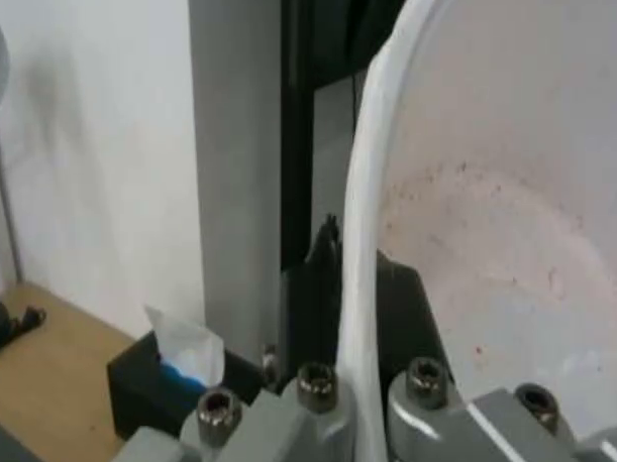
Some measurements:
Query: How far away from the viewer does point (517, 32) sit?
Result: 183 millimeters
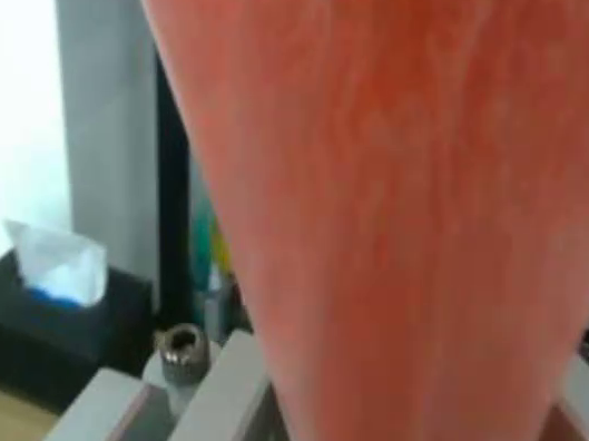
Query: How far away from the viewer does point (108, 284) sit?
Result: 689 millimeters
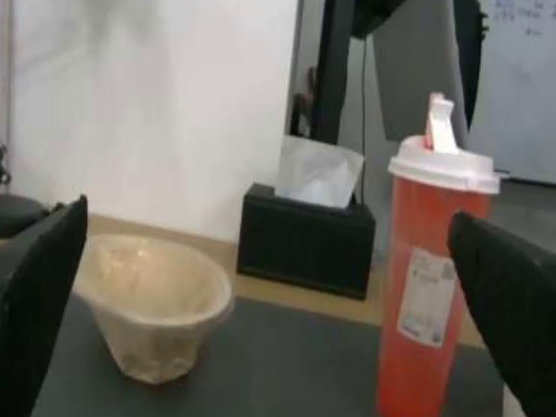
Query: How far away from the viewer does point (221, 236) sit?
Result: 879 millimeters
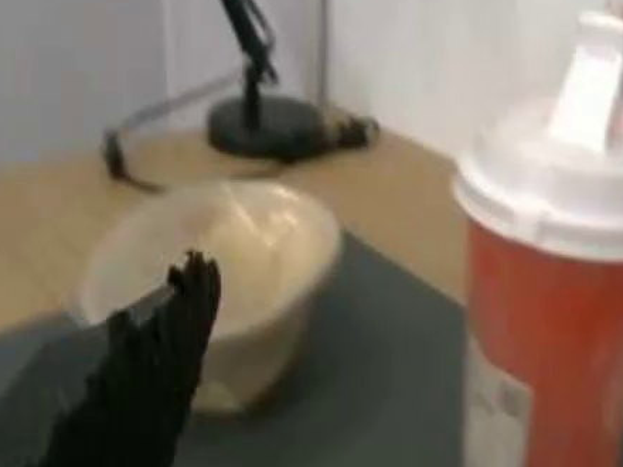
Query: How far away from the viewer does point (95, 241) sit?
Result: 669 millimeters
